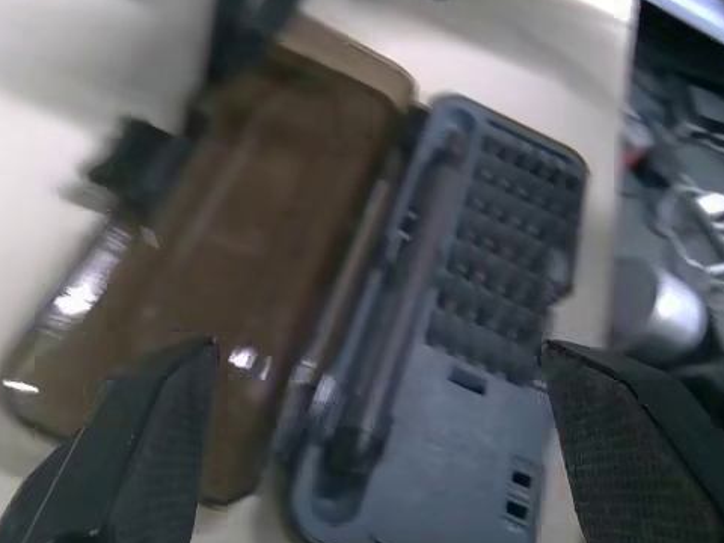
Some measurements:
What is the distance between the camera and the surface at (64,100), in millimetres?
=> 230 mm
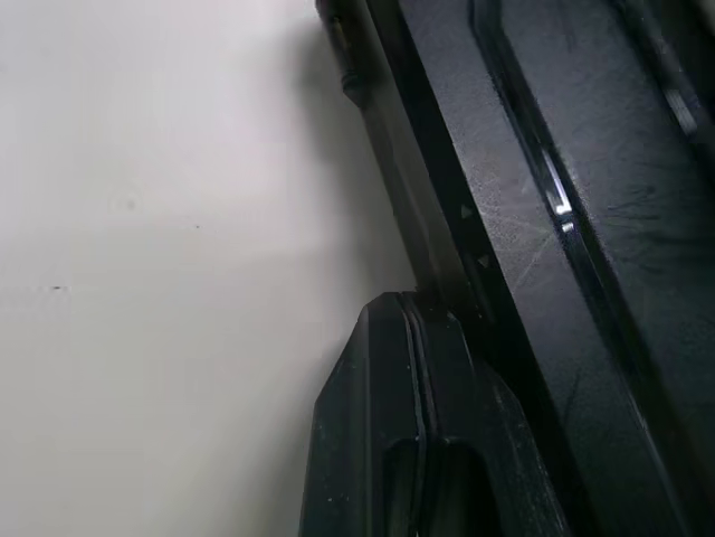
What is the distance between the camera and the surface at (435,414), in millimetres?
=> 60 mm
